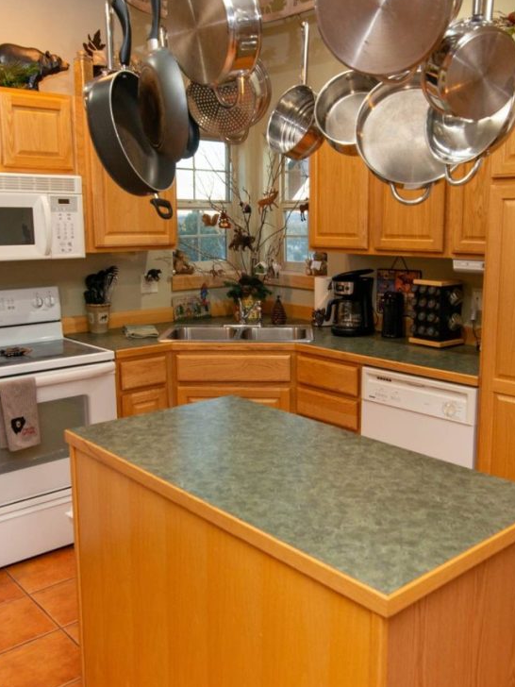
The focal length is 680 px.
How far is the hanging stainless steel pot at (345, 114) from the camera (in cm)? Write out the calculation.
Edges: (357, 72), (333, 148)
Physical size ≈ 21.5 cm
Apparent size = √((357 − 333)² + (148 − 72)²) = 80 px
Depth = focal length × physical size ÷ apparent size = 680 × 21.5 ÷ 80 = 182.8 cm
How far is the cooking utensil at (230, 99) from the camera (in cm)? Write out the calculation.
Edges: (192, 117), (272, 94)
Physical size ≈ 19.9 cm
Apparent size = √((272 − 192)² + (117 − 94)²) = 83 px
Depth = focal length × physical size ÷ apparent size = 680 × 19.9 ÷ 83 = 163.0 cm
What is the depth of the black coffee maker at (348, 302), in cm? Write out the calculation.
Edges: (351, 270), (351, 336)
Physical size ≈ 36.4 cm
Apparent size = 336 − 270 = 66 px
Depth = focal length × physical size ÷ apparent size = 680 × 36.4 ÷ 66 = 375.0 cm
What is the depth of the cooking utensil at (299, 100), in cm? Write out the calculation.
Edges: (302, 23), (317, 149)
Physical size ≈ 35.2 cm
Apparent size = √((317 − 302)² + (149 − 23)²) = 127 px
Depth = focal length × physical size ÷ apparent size = 680 × 35.2 ÷ 127 = 188.5 cm
